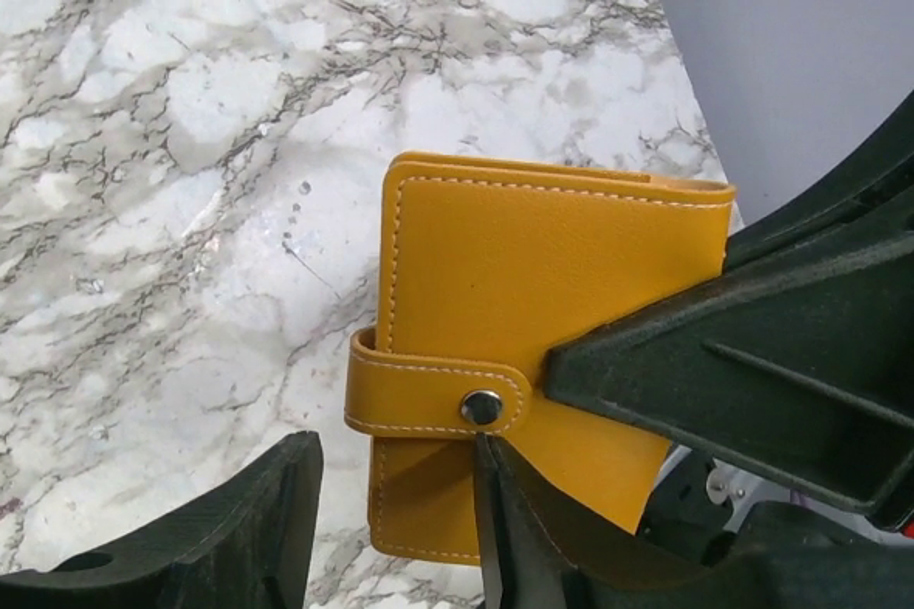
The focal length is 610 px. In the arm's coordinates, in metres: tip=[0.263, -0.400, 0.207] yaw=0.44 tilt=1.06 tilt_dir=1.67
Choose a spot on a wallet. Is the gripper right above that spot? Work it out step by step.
Wallet: pixel (508, 258)
Spot straight below the gripper: (396, 450)
Error right in the picture ≈ 0.010 m
Error up in the picture ≈ 0.041 m
Picture right, in the arm's axes = (cos(yaw), sin(yaw)) = (cos(0.44), sin(0.44)) = (0.905, 0.426)
Picture up, in the arm's axes = (-sin(yaw), cos(yaw)) = (-0.426, 0.905)
Move = error right × picture right + error up × picture up = 0.010 × (0.905, 0.426) + 0.041 × (-0.426, 0.905) = (-0.008, 0.041) m
Target = tip + move = (0.263, -0.400) + (-0.008, 0.041) = (0.255, -0.359) m
Distance to move = √((-0.008)² + 0.041²) = 0.042 m
Lined up (within 0.02 m)? 0.042 ≥ 0.02, so no
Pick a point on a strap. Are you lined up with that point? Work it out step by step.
Strap: pixel (398, 395)
Spot straight below the gripper: (396, 450)
Error right in the picture ≈ -0.004 m
Error up in the picture ≈ 0.012 m
Picture right, in the arm's axes = (cos(yaw), sin(yaw)) = (cos(0.44), sin(0.44)) = (0.905, 0.426)
Picture up, in the arm's axes = (-sin(yaw), cos(yaw)) = (-0.426, 0.905)
Move = error right × picture right + error up × picture up = -0.004 × (0.905, 0.426) + 0.012 × (-0.426, 0.905) = (-0.009, 0.009) m
Target = tip + move = (0.263, -0.400) + (-0.009, 0.009) = (0.254, -0.391) m
Distance to move = √((-0.009)² + 0.009²) = 0.013 m
Lined up (within 0.02 m)? 0.013 < 0.02, so yes
